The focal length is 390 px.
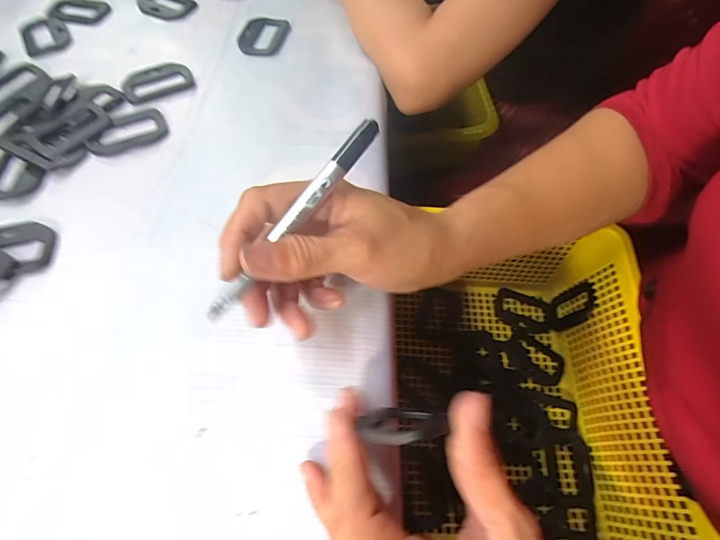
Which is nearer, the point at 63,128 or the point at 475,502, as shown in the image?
the point at 475,502

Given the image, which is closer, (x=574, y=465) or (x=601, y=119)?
(x=601, y=119)

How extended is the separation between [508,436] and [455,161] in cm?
39.3

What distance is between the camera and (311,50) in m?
0.39

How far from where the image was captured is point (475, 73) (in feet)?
1.17

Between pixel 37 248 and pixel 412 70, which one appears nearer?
pixel 37 248

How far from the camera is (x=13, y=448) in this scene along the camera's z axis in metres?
0.20

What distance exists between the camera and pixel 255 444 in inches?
8.24

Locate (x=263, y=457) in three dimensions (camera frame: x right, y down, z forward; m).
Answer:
(-0.051, 0.099, 0.207)

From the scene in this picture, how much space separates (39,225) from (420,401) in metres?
0.35

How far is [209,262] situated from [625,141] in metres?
0.29

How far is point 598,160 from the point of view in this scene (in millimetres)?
264

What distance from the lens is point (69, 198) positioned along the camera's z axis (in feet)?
0.93

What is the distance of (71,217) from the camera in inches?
10.84

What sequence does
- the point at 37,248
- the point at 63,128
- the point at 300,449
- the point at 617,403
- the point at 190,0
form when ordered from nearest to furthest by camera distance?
the point at 300,449 < the point at 37,248 < the point at 63,128 < the point at 617,403 < the point at 190,0

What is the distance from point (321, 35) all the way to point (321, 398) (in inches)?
14.11

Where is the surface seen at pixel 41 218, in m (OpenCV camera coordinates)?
(-0.229, -0.037, 0.273)

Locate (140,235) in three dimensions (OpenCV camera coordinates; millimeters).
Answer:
(-152, -24, 267)

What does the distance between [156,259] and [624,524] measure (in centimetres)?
41.8

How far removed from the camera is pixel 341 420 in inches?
6.40

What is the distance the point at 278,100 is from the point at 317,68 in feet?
0.17

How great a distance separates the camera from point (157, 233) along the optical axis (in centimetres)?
27.0

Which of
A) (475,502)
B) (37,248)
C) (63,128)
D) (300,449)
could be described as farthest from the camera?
(63,128)
